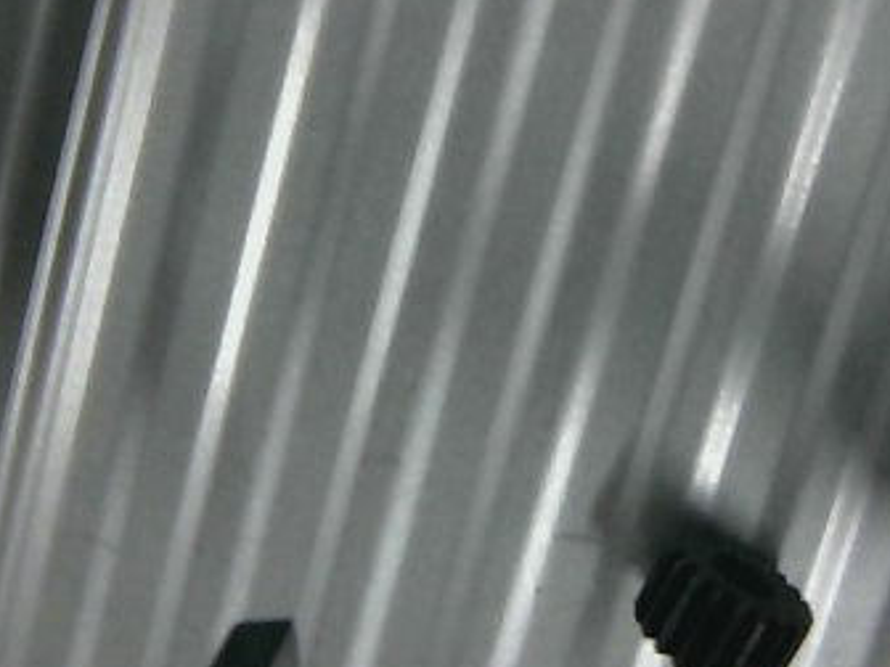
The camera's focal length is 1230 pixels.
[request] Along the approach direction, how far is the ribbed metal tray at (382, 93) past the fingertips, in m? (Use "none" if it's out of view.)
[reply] 0.015m
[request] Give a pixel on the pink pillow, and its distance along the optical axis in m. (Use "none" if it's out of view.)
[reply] none
